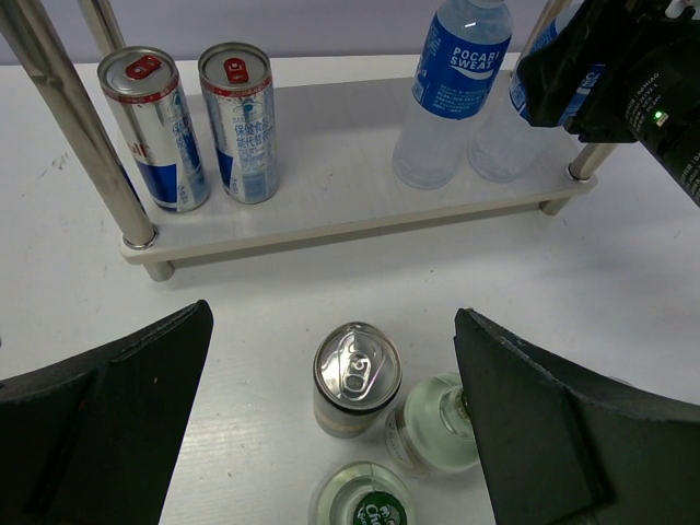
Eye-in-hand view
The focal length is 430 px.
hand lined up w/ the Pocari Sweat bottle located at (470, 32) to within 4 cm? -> no
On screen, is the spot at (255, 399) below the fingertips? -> yes
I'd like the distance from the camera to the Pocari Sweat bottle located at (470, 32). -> 30.2 cm
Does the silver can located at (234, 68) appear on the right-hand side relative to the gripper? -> no
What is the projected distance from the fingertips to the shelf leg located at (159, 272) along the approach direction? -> 17.5 cm
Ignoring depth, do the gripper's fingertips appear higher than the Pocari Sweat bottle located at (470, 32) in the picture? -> no
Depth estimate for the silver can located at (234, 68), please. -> 30.1 cm
